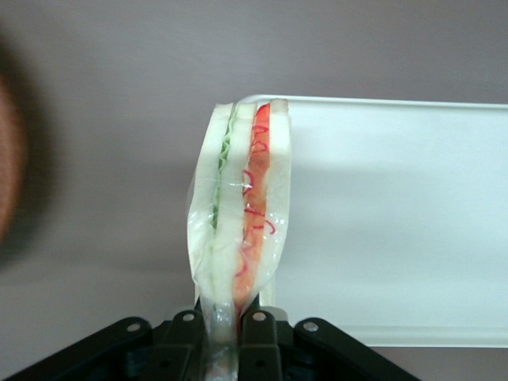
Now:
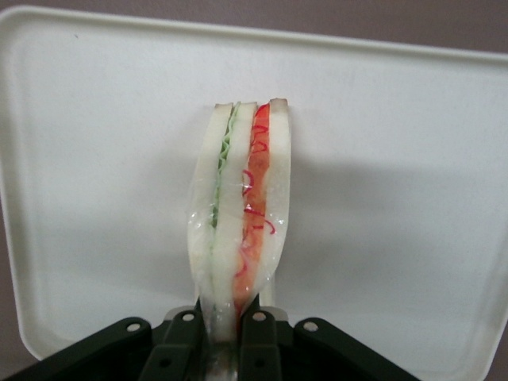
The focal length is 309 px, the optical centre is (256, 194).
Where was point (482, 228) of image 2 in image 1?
out of view
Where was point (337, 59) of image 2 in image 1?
[461, 113]
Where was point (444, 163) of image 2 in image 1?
out of view
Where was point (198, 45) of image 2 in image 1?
[369, 109]
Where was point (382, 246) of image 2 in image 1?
[487, 237]
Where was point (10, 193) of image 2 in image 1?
hidden
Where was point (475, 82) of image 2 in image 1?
out of view
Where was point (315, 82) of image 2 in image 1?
[446, 129]
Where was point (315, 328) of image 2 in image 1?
on the gripper
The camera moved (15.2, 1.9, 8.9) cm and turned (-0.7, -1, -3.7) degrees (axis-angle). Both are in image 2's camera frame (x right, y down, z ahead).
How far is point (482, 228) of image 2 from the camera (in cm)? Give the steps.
In image 1: out of view, so can't triangulate
Depth ~ 22.4 cm
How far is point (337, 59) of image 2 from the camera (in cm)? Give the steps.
In image 1: (461, 113)
Lens distortion: small
Corrected for the turn = (461, 113) rotated by (0.7, 1, 3.7) degrees = (475, 122)
Shift in x = 475 - 337 = 138 px
Pixels from centre = 475 - 256 = 219 px
Depth = (focal length * move right - pixels from centre * move ahead) / shift = (309 * 15.2 - 219 * 8.9) / 138 = (4696.8 - 1949.1) / 138 = 2747.7 / 138 = 19.9 cm
